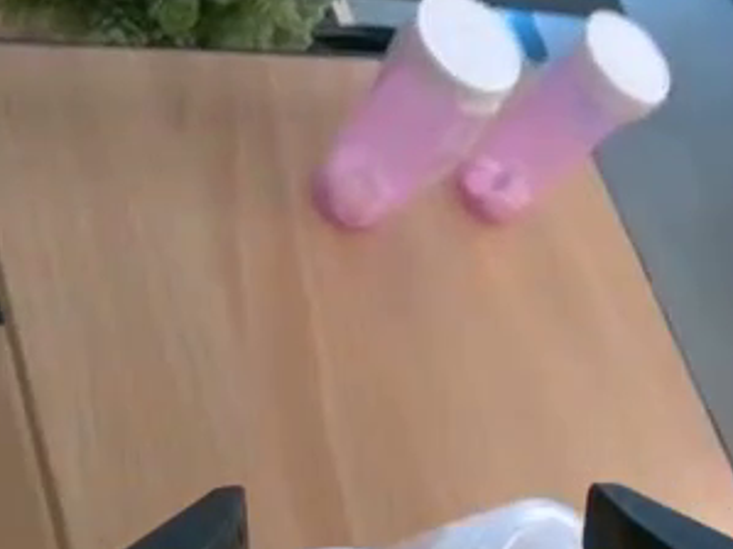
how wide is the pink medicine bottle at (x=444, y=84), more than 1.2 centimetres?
Yes.
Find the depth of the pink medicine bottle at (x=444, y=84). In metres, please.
0.163 metres.
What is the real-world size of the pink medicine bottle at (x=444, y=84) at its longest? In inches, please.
2.5 inches.
